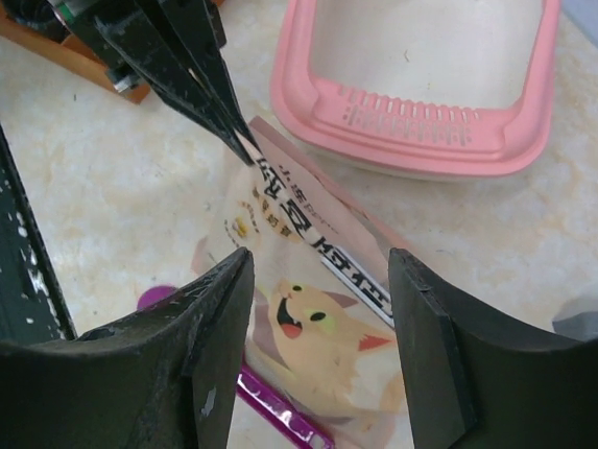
**Question:** The grey cloth seen at (588, 326) would vanish from the frame earliest under a pan in which direction, right or left?
**Answer:** Left.

**Question:** Would a gripper starting at the left edge of the image have more or less risk of hitting the salmon-pink litter box seen at (413, 68) than one at the right edge?
**Answer:** Less.

